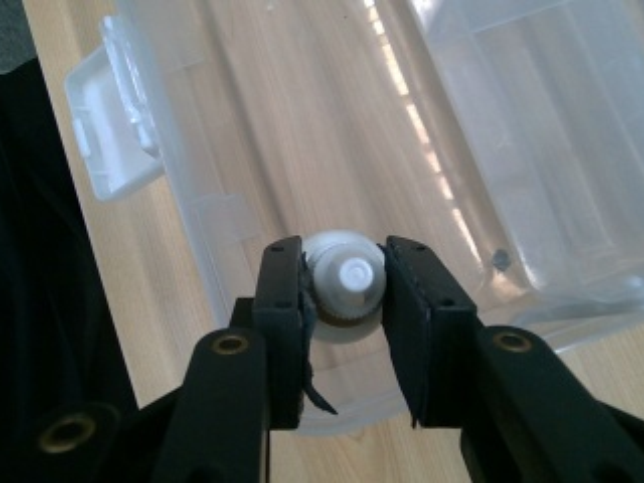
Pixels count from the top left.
Distance of the point at column 192, row 222 from the lens?
A) 32.7 cm B) 17.1 cm C) 62.3 cm
B) 17.1 cm

Depth comparison between the point at column 258, row 87 and the point at column 224, row 292: which is farther?
A) the point at column 258, row 87 B) the point at column 224, row 292
A) the point at column 258, row 87

distance from camera to the point at column 300, row 222?
A) 27.1 cm B) 84.7 cm C) 15.3 cm D) 47.9 cm
A) 27.1 cm

How far into the scene is the point at column 111, row 355, counting from the camera?
A) 30.9 cm B) 14.1 cm
A) 30.9 cm

Tell me the distance between the point at column 258, row 87 and the point at column 192, row 222.
A) 14.4 cm B) 9.3 cm
A) 14.4 cm

Check whether the distance from the camera to the point at column 397, row 123 exceeds 10 cm.
A) No B) Yes
B) Yes

